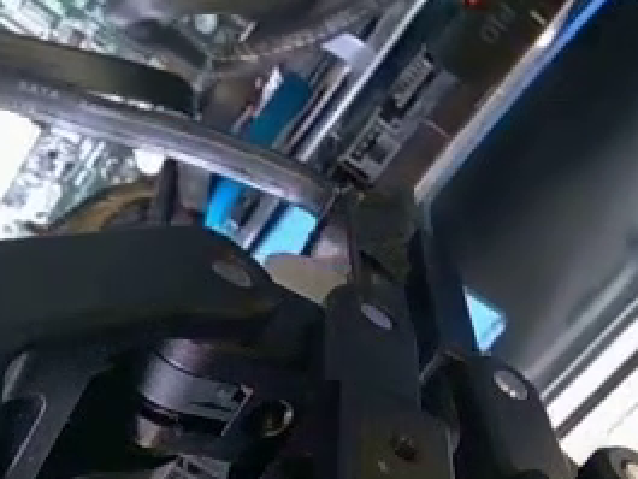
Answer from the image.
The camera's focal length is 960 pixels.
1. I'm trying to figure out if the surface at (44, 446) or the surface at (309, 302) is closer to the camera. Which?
surface at (44, 446)
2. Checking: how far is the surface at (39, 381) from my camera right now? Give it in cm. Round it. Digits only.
9
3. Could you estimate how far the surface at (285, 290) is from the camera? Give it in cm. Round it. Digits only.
12
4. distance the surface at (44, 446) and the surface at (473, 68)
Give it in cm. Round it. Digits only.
11
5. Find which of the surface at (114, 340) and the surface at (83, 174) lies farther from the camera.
surface at (83, 174)
